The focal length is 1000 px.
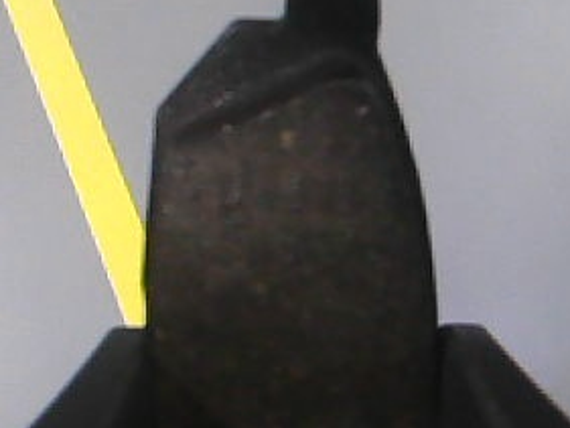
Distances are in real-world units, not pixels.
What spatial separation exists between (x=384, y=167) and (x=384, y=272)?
0.46 inches

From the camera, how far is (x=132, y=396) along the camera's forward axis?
0.105 m

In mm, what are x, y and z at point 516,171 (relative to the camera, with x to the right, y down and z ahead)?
(271, -50, 1168)

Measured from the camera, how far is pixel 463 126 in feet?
3.876

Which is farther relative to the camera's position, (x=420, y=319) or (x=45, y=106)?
(x=45, y=106)

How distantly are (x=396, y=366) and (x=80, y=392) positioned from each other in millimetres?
34

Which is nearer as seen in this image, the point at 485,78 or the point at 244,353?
the point at 244,353

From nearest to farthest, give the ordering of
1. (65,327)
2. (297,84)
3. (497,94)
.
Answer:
(297,84) → (65,327) → (497,94)

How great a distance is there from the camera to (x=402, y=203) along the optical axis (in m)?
0.110

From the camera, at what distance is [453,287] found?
1124 millimetres

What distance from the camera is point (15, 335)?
42.39 inches

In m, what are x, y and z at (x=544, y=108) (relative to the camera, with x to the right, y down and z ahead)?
(0.312, -0.127, 1.192)

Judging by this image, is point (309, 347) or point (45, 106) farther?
point (45, 106)

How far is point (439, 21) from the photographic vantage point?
1.220 m

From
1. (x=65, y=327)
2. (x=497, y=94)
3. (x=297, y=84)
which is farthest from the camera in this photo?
(x=497, y=94)

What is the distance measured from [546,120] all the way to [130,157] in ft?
1.622

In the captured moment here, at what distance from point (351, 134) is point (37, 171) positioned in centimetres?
106.3

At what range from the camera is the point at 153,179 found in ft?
0.371

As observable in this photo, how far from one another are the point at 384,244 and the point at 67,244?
1029mm

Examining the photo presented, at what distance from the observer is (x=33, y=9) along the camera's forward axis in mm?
1199

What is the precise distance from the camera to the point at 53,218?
1.115 meters

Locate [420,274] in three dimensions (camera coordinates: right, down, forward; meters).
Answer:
(0.015, 0.007, 0.112)

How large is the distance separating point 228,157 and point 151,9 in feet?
3.732
